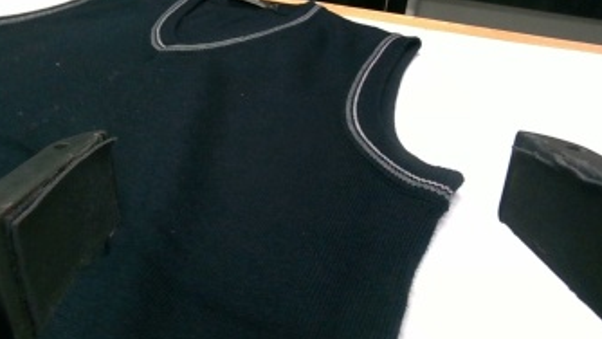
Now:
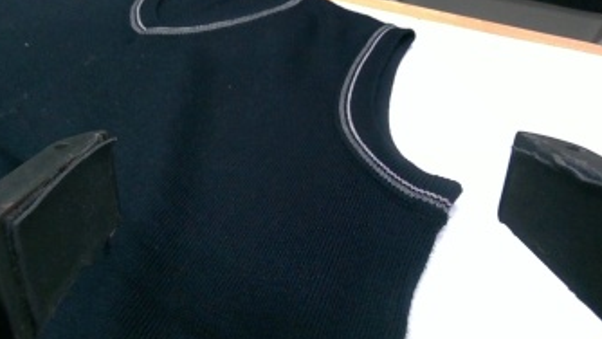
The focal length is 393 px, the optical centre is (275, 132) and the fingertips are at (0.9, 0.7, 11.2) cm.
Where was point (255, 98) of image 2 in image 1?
[266, 103]
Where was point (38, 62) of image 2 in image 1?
[67, 78]
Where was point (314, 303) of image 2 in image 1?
[317, 278]
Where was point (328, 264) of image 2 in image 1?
[332, 244]
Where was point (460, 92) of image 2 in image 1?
[466, 94]
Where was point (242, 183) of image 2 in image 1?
[252, 177]
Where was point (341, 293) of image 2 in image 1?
[343, 269]
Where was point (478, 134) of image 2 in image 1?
[482, 131]
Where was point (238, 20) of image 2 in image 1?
[251, 36]
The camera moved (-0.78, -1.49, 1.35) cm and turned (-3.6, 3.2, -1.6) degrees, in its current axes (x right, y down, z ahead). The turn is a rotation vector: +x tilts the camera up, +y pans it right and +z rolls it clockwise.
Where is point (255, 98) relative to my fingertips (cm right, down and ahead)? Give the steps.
Match in image 1: (266, 103)
Lens distortion: small
Without the rotation = (266, 103) rotated by (3.6, -3.2, 1.6) degrees = (245, 77)
Disparity in y = 77 − 98 = -21 px
Pixels from centre = 77 − 132 = -55 px
Depth = (focal length × move down − pixels from centre × move ahead) ÷ disparity = (393 × (-1.49) − (-55) × 1.35) ÷ (-21) = (-585.57 − (-74.25)) ÷ (-21) = -511.32 ÷ (-21) = 24.3 cm
Right of the camera = (x − centre x) × depth ÷ focal length = (255 − 275) × 24.3 ÷ 393 = -1.2 cm
Down from the camera = (y − centre y) × depth ÷ focal length = (98 − 132) × 24.3 ÷ 393 = -2.1 cm
Offset = (right, down, depth) − fingertips = (-1.2, -2.1, 24.3) − (0.9, 0.7, 11.2) = (-2.1, -2.8, 13.1) cm
Would closing now pinch that exact spot? no
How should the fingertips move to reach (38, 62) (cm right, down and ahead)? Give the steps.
Match in image 1: (67, 78)
Lens distortion: small
Without the rotation = (67, 78) rotated by (3.6, -3.2, 1.6) degrees = (37, 44)
Disparity in y = 44 − 62 = -18 px
Pixels from centre = 44 − 132 = -88 px
Depth = (focal length × move down − pixels from centre × move ahead) ÷ disparity = (393 × (-1.49) − (-88) × 1.35) ÷ (-18) = (-585.57 − (-118.8)) ÷ (-18) = -466.77 ÷ (-18) = 25.9 cm
Right of the camera = (x − centre x) × depth ÷ focal length = (38 − 275) × 25.9 ÷ 393 = -15.6 cm
Down from the camera = (y − centre y) × depth ÷ focal length = (62 − 132) × 25.9 ÷ 393 = -4.6 cm
Offset = (right, down, depth) − fingertips = (-15.6, -4.6, 25.9) − (0.9, 0.7, 11.2) = (-16.5, -5.3, 14.7) cm
Would closing now pinch that exact spot? no
